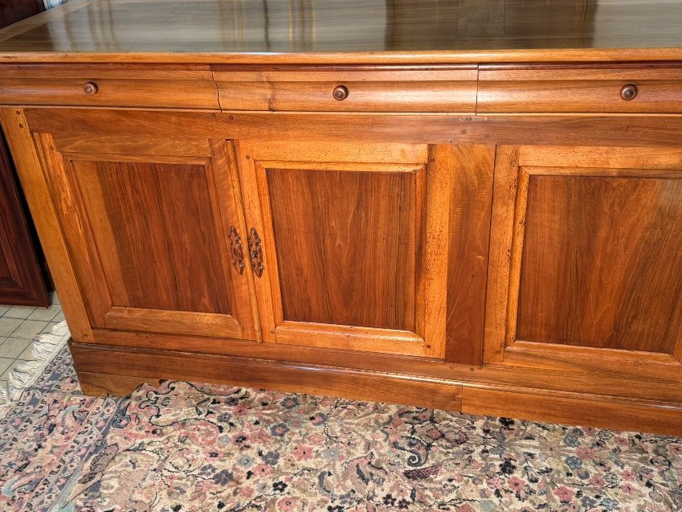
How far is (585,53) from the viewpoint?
1.33 meters

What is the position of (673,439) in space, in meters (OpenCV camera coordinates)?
(0.90, 0.49, 1.85)

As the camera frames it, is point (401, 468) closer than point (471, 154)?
No

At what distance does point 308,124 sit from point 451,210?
1.28 feet

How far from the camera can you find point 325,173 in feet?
5.28

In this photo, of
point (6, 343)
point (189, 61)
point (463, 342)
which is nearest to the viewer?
point (189, 61)

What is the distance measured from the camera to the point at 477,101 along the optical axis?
1439mm

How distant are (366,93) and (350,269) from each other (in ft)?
1.54

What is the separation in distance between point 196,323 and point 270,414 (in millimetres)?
352

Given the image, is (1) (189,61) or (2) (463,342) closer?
(1) (189,61)

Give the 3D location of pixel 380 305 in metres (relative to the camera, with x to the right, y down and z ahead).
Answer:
(0.10, 0.13, 1.77)

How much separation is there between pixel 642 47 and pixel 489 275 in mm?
609

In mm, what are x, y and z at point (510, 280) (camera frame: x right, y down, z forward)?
(412, 58, 1656)

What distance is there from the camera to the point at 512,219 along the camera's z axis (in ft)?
5.16

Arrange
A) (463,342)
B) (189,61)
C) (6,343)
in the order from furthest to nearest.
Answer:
1. (6,343)
2. (463,342)
3. (189,61)

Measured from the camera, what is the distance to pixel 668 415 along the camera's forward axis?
68.5 inches

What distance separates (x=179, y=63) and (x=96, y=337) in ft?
3.02

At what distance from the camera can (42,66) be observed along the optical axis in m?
1.58

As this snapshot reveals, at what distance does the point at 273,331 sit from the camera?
188 cm

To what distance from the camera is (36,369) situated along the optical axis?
7.24 feet

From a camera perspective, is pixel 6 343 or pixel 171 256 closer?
pixel 171 256

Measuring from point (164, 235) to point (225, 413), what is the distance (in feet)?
1.91

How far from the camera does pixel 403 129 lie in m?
1.50
